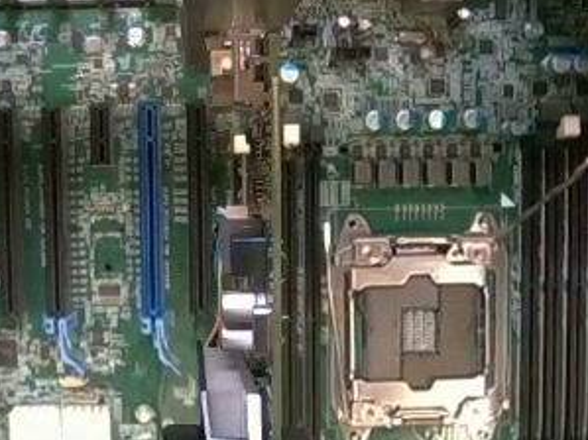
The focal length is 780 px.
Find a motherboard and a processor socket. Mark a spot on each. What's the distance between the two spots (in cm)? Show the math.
Motherboard: at (423, 154), depth: about 33.2 cm
Processor socket: at (419, 301), depth: about 33.4 cm
Gap across the image: about 6.3 cm
Depth gap = 33.4 - 33.2 = 0.2 cm
Straight-line distance = sqrt(gap across the image^2 + depth gap^2) = sqrt(6.3^2 + 0.2^2) = 6.3 cm
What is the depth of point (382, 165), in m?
0.33
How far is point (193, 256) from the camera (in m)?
0.33
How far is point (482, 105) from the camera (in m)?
0.33
